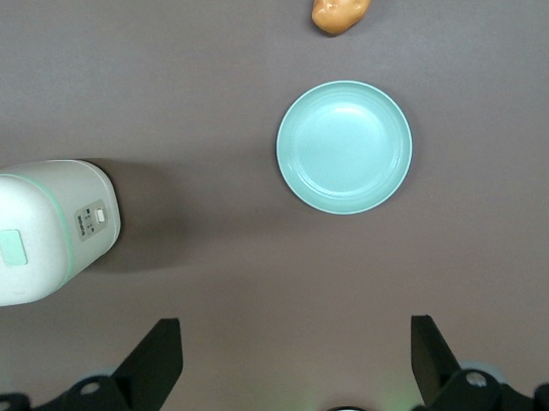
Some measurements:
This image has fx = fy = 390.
(1) Determine how far the end effector tips are from the potato. Answer in inches.
Solution: Approx. 17.7 inches
(2) Determine how far the end effector tips are from the pale green plate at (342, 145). Answer in inches.
Solution: Approx. 17.5 inches
(3) Determine how far the end effector tips are from the cooker. Answer in inches.
Solution: Approx. 17.2 inches
